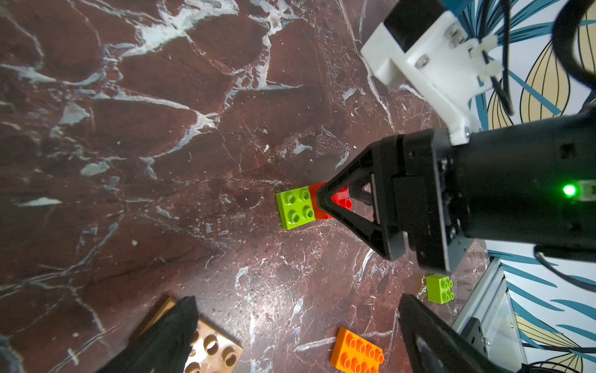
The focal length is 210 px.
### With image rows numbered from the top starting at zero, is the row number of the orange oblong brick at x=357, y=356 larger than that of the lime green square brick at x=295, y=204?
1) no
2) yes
2

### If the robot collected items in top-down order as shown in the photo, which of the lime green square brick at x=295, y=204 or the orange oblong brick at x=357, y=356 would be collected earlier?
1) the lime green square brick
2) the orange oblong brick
1

